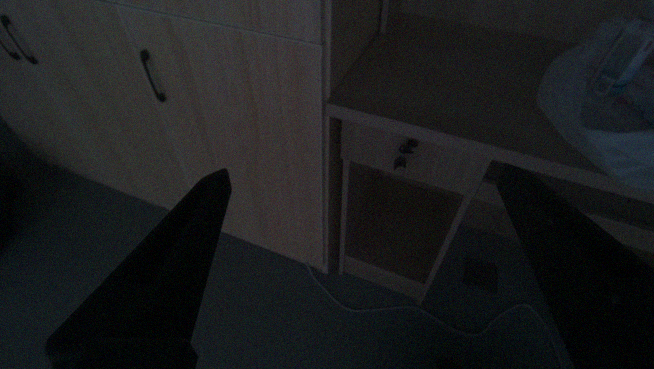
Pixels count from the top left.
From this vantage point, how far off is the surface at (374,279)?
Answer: 963 mm
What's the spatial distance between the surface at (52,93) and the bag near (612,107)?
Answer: 1193 mm
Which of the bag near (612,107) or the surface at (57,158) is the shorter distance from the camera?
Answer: The bag near (612,107)
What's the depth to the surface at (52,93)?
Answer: 868 mm
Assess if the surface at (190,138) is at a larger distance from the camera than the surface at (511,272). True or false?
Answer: False
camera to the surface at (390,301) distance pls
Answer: 954 mm
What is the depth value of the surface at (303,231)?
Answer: 862 mm
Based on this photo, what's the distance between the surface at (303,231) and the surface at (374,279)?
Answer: 260 mm
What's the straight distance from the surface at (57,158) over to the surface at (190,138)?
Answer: 646 mm
